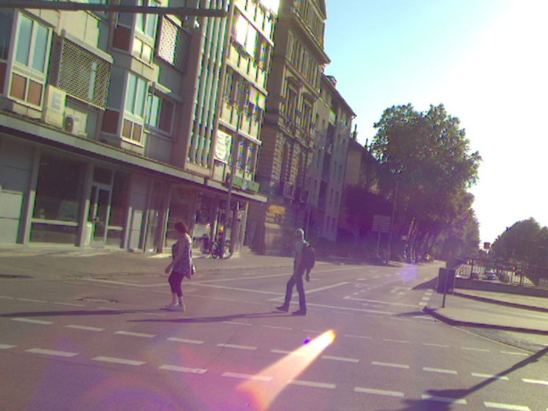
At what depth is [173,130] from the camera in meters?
35.2

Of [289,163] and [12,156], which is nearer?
[12,156]

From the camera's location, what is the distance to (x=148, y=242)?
3386 cm

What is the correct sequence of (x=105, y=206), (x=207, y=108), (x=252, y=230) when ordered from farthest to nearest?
(x=252, y=230), (x=207, y=108), (x=105, y=206)

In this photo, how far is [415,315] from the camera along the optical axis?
18.8 metres

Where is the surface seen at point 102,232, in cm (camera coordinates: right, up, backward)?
(-692, -113, -3310)

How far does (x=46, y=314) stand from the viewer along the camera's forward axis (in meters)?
11.4

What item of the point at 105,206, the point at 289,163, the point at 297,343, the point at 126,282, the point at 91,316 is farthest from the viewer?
the point at 289,163

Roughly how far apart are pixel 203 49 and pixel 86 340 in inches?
1086

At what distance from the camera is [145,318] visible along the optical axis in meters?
12.3

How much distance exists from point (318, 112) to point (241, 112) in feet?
89.0

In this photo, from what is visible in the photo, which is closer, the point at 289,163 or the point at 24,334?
the point at 24,334

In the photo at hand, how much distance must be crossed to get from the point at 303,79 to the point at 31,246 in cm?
3433

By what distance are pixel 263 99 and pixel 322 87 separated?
24.8 metres

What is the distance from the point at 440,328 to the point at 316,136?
179 ft

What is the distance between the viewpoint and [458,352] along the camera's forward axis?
11.9m

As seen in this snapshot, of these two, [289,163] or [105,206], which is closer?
[105,206]

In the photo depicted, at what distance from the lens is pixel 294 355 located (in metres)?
9.78

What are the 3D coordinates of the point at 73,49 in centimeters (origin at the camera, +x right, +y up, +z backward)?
(-642, 497, -2693)

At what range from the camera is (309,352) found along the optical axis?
33.0ft

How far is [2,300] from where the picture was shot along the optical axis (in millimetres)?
12872

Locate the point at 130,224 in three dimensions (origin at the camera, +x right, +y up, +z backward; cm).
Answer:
(-564, -81, -3205)

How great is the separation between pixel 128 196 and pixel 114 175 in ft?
4.98
